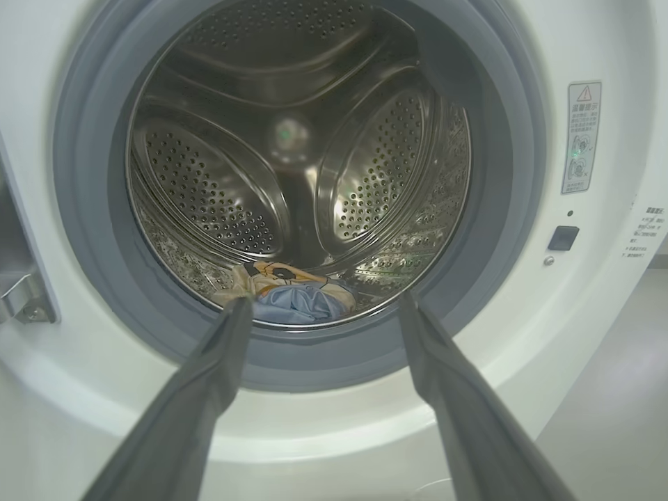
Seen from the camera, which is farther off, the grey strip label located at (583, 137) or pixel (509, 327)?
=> pixel (509, 327)
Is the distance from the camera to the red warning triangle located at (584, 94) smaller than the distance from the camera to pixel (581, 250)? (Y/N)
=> Y
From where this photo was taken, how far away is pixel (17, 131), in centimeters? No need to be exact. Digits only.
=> 17
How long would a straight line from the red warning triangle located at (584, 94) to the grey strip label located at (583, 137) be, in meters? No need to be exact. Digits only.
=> 0.03
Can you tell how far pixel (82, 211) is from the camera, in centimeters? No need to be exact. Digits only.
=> 19
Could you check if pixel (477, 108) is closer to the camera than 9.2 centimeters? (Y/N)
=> N
